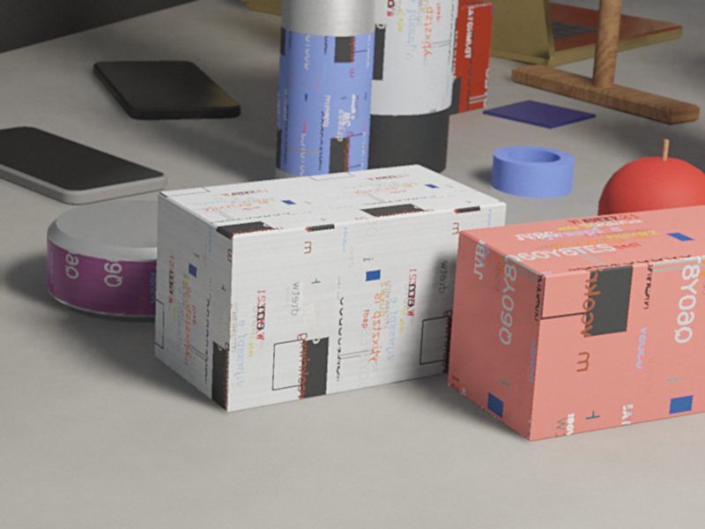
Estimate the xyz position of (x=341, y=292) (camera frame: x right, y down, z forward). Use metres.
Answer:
(-0.004, 0.011, 0.697)

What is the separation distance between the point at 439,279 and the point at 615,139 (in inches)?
18.80

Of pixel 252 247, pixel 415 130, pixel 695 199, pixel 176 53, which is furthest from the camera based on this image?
pixel 176 53

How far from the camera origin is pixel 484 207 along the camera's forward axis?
72.3 cm

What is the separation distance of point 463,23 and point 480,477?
610 mm

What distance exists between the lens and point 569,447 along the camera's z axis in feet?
2.201

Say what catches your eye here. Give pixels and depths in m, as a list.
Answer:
- phone (165, 90): 1.205 m
- box (311, 282): 0.688 m

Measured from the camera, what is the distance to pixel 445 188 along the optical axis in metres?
0.745

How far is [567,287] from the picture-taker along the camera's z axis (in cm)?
65.9

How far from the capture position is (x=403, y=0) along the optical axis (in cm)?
100.5

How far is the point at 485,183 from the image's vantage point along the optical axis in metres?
1.041

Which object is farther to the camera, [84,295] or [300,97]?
[300,97]

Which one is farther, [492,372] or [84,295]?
[84,295]

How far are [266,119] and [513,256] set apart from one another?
1.710 ft

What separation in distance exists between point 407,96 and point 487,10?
217mm

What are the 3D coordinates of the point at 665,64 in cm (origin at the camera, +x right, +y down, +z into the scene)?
(25.8, -16.4, 143.5)

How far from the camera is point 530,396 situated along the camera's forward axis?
66.9 cm

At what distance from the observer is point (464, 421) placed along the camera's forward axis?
690 millimetres
